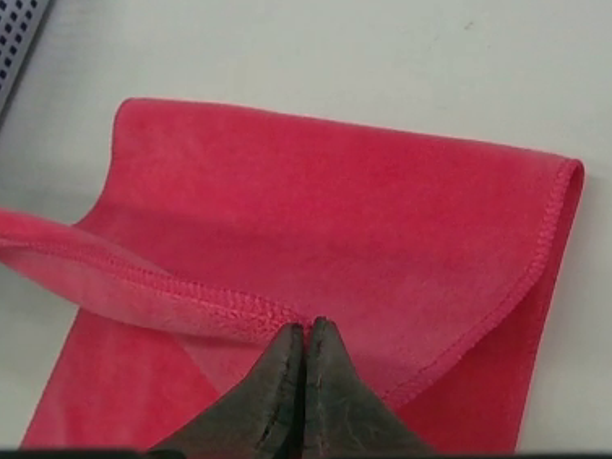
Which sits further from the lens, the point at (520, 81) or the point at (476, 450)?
The point at (520, 81)
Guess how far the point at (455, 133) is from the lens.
~33.0 cm
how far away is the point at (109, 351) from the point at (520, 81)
~27.0 cm
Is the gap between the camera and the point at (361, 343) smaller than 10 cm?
No
